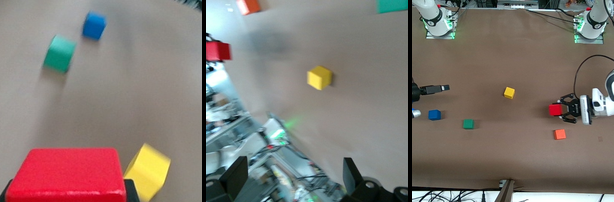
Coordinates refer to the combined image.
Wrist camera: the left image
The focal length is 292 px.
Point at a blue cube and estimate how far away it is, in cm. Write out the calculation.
Position in the image: (94, 25)
Endpoints: (89, 38), (98, 14)
Size in the image = sqrt((98 - 89)**2 + (38 - 14)**2) = 26 px
Physical size ~ 6.7 cm
Distance from the camera = focal length * physical size / size in the image = 292 * 6.7 / 26 = 75.2 cm
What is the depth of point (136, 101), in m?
0.640
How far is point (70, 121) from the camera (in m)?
0.511
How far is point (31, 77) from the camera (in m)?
0.563
